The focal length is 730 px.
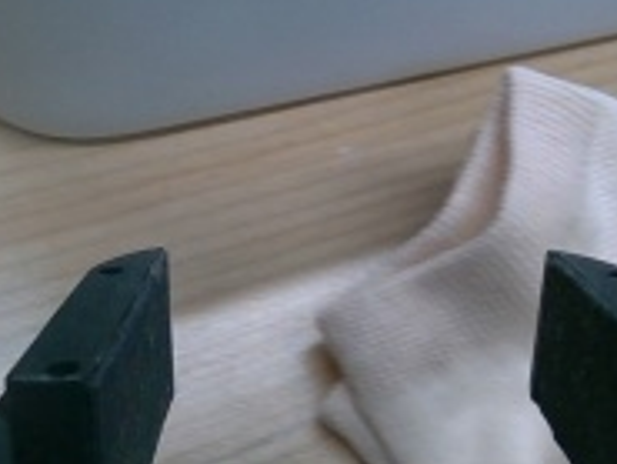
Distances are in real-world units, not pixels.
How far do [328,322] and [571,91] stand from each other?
0.061 m

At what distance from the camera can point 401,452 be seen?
0.123 m

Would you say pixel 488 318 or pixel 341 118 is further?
pixel 341 118

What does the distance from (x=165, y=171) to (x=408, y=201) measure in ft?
0.173

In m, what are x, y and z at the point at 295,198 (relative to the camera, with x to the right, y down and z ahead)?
(-0.003, -0.007, 0.155)

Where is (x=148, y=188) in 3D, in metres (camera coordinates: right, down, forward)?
(-0.033, -0.009, 0.150)

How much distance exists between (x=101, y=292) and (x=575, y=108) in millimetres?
93

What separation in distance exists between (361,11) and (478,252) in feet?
0.184

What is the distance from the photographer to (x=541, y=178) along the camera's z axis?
5.09 inches

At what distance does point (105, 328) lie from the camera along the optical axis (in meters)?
0.076

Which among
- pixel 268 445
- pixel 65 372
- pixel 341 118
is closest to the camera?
pixel 65 372

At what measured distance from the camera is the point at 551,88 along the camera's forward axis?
0.134 m

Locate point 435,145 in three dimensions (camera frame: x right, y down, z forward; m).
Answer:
(0.029, -0.020, 0.171)

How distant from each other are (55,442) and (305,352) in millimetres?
73

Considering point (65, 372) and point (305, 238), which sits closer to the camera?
point (65, 372)

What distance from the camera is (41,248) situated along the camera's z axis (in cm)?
13.8

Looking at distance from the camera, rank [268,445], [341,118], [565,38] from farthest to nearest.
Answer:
[565,38] → [341,118] → [268,445]

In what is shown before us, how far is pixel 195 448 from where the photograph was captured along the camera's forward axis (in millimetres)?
122

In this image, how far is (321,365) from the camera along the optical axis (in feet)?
0.443

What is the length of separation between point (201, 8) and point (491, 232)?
6.4cm

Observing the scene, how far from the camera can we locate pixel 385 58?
165 millimetres

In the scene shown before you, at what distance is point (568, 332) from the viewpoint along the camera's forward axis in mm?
91

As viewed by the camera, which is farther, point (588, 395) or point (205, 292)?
point (205, 292)
